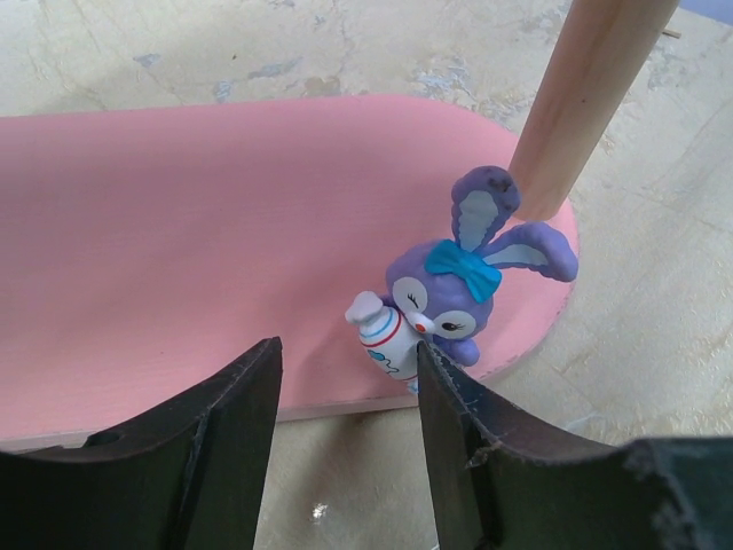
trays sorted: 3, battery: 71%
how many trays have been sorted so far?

3 trays have been sorted so far.

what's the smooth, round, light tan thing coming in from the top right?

it looks like a wooden rod or post.

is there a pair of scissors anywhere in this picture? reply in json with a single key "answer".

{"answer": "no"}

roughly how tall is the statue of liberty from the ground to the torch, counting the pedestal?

it's about 93 meters tall, or roughly 305 feet.

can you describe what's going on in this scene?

a black two-fingered gripper is reaching toward a small toy figure that sits on a pink board with a rounded end. the board is over a worn, pale concrete-looking surface, and a wooden post stands near its rounded end.

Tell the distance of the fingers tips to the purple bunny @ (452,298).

4.0cm

